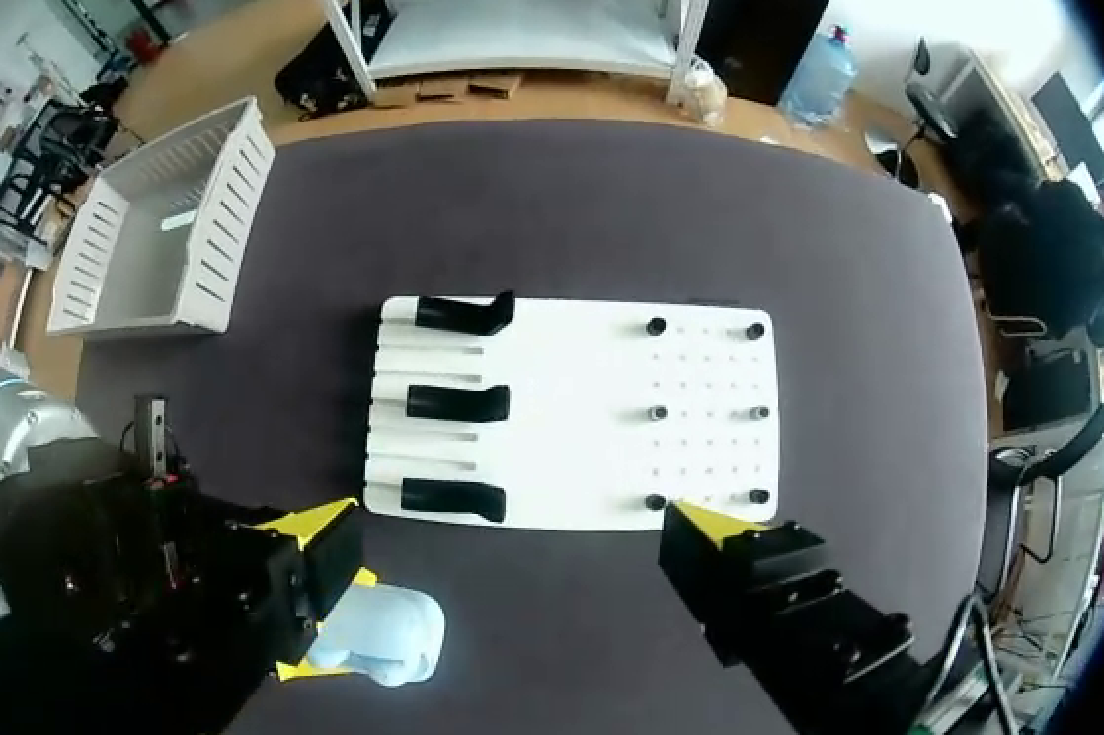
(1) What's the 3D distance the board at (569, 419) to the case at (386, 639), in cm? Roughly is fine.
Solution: The distance is about 20cm.
